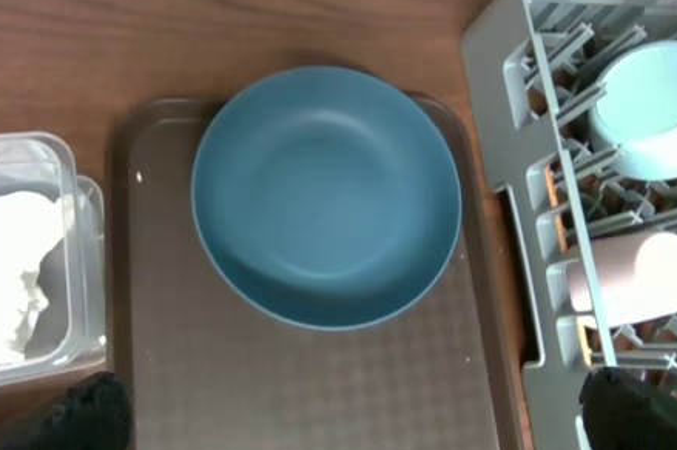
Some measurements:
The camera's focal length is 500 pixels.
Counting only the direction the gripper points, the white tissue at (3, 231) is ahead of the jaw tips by 8.6 inches.
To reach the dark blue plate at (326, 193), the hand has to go left.
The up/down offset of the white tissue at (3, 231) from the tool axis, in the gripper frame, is 3.1 inches down.
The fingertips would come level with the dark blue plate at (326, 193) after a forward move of 12.3 inches.
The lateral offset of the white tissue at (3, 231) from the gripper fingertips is 9.1 inches to the left.
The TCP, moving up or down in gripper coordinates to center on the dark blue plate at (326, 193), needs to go 3.6 inches down.
